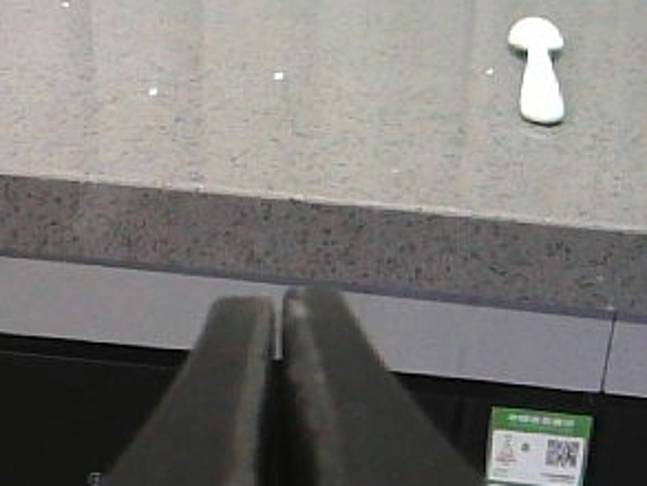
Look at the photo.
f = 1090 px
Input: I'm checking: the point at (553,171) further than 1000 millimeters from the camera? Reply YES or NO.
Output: NO
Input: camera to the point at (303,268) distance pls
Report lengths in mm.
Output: About 484 millimeters from the camera.
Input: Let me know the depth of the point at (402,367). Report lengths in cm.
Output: Somewhere near 51.4 centimeters.
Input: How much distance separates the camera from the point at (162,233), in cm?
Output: Somewhere near 48.0 centimeters.
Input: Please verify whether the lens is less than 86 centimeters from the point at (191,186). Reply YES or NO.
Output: YES
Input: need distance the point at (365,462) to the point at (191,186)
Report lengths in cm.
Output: 39.1 centimeters or so.
